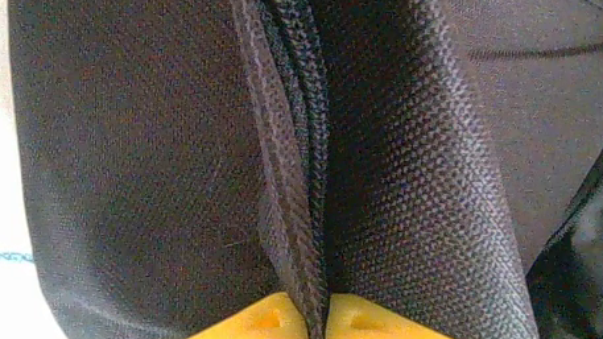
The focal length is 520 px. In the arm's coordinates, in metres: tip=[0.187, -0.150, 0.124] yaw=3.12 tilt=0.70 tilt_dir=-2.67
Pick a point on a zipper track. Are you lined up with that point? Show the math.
Zipper track: at (281, 50)
Going straight down, the gripper lands at: (189, 240)
Error right in the picture ≈ -0.001 m
Error up in the picture ≈ 0.048 m
Picture right, in the arm's axes = (cos(yaw), sin(yaw)) = (cos(3.12), sin(3.12)) = (-1.000, 0.022)
Picture up, in the arm's axes = (-sin(yaw), cos(yaw)) = (-0.022, -1.000)
Move = error right × picture right + error up × picture up = -0.001 × (-1.000, 0.022) + 0.048 × (-0.022, -1.000) = (0.000, -0.048) m
Target = tip + move = (0.187, -0.150) + (0.000, -0.048) = (0.187, -0.198) m
Length of the move = √(0.000² + (-0.048)²) = 0.048 m
Lined up (within 0.02 m)? 0.048 ≥ 0.02, so no
